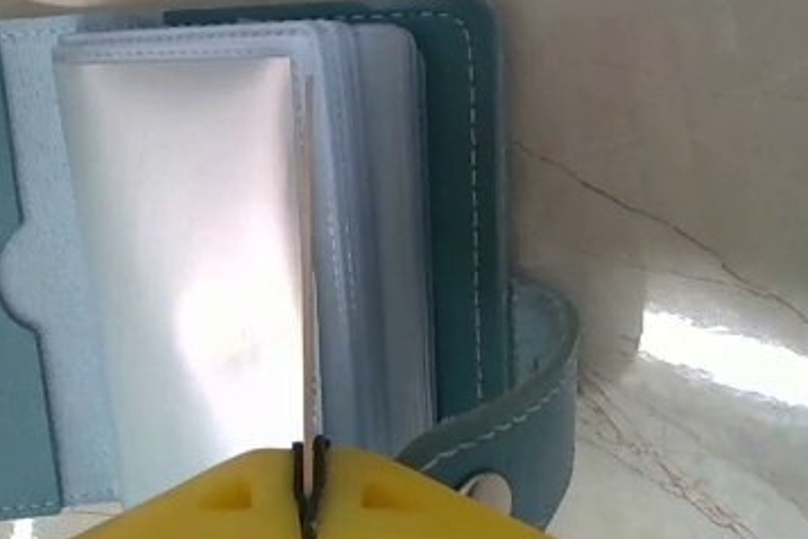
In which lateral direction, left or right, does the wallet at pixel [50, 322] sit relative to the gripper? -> It's left for the wallet at pixel [50, 322].
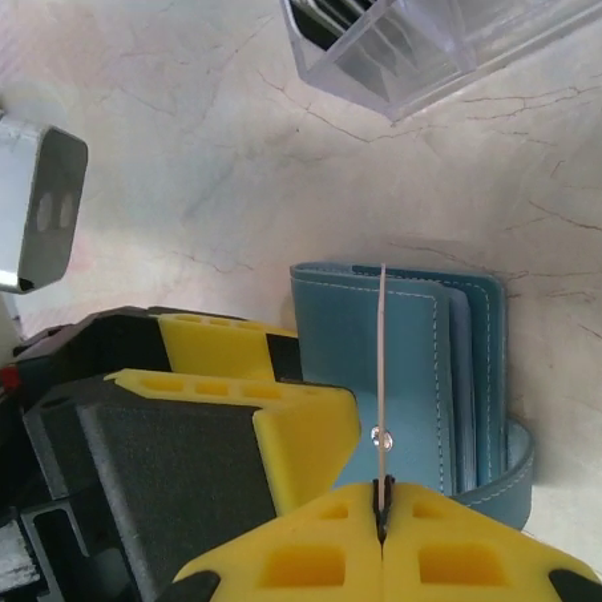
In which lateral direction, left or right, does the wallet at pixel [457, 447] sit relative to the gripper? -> It's right for the wallet at pixel [457, 447].
